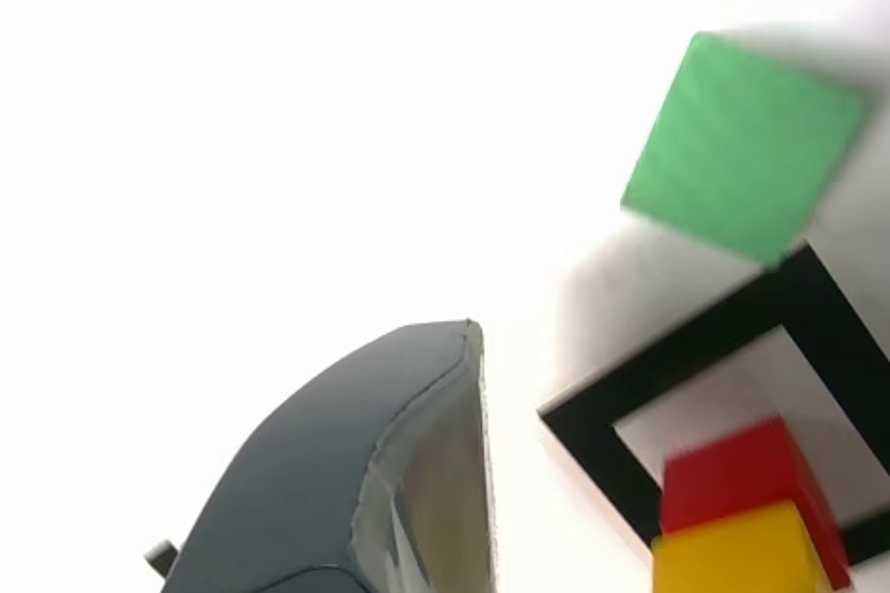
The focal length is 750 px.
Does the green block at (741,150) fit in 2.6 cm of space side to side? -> No
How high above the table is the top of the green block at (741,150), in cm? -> 3.3
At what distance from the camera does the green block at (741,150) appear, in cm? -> 17.1
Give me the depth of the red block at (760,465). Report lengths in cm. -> 21.5
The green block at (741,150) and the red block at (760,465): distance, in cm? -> 9.1
